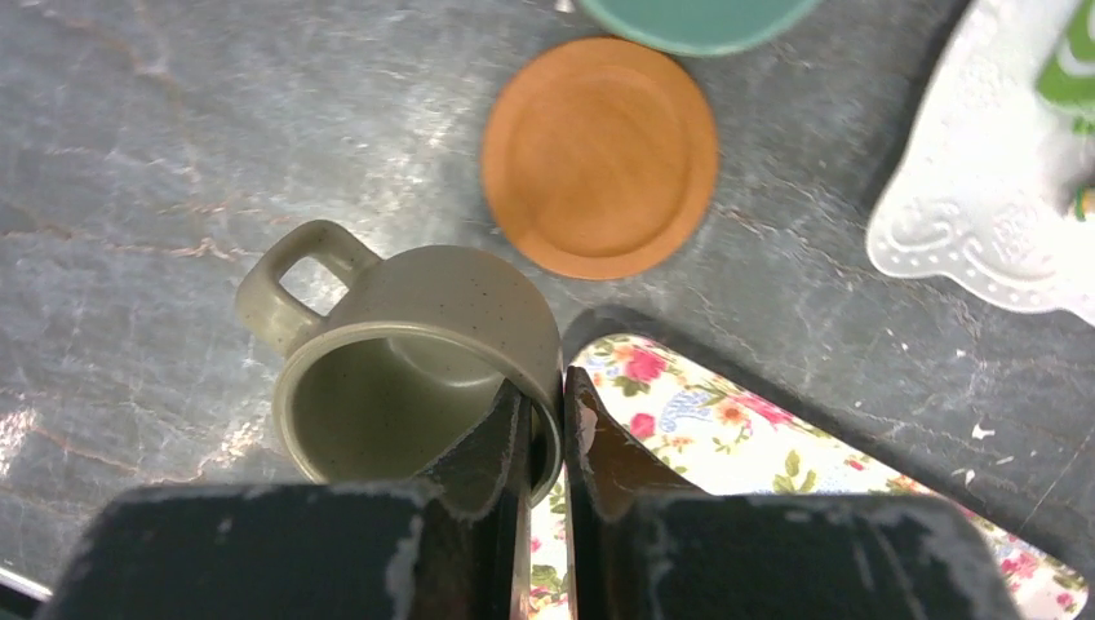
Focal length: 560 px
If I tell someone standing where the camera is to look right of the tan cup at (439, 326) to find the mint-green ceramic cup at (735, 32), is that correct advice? Yes
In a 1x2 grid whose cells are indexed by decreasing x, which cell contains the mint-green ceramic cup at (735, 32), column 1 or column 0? Column 0
